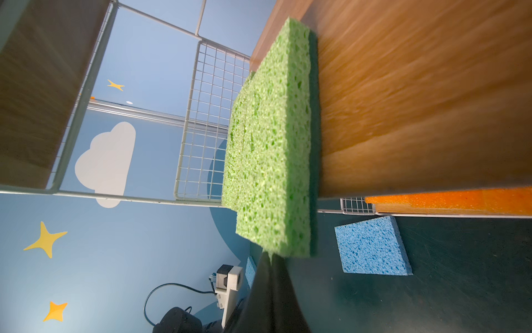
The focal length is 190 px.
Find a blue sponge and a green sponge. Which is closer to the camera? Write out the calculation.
Blue sponge: pixel (370, 243), depth ≈ 31.0 cm
Green sponge: pixel (268, 191), depth ≈ 9.7 cm
Depths: 9.7 < 31.0
Closer to the camera: green sponge
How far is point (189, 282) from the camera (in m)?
0.755
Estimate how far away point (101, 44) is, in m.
0.190
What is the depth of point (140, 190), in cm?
73.7
